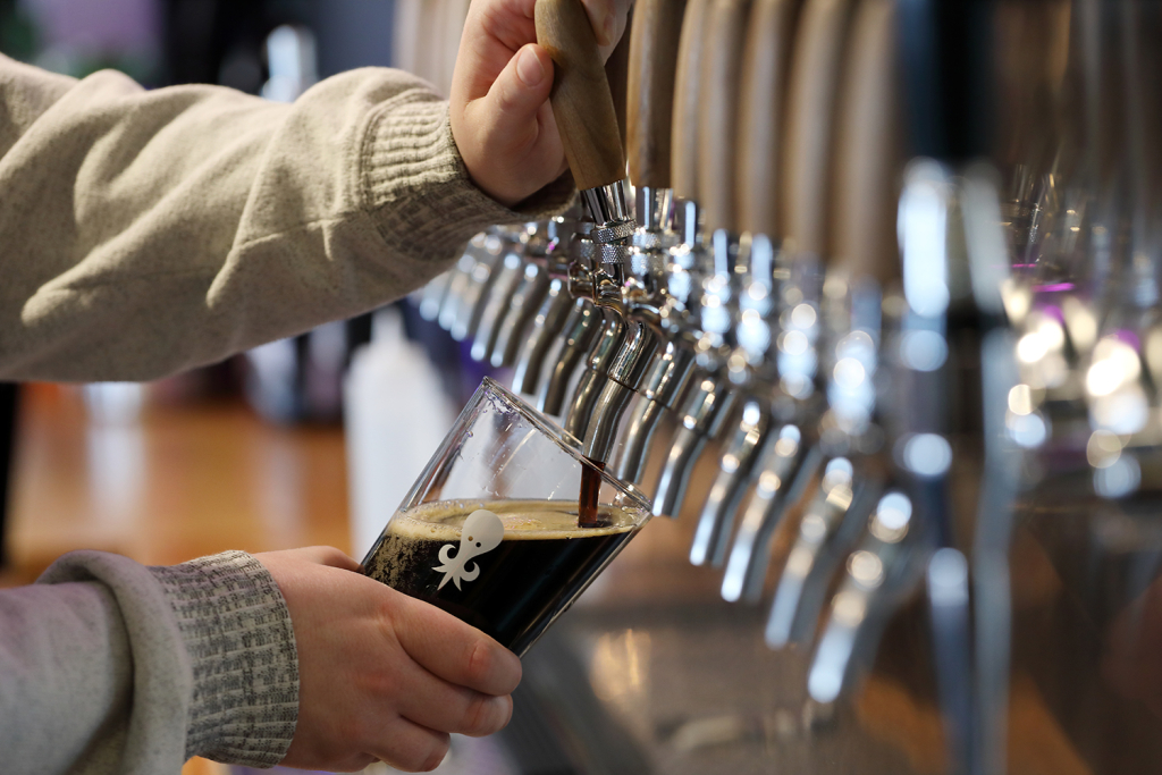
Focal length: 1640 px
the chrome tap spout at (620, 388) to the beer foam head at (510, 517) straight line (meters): 0.07
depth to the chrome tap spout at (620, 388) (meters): 0.67
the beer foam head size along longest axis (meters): 0.10
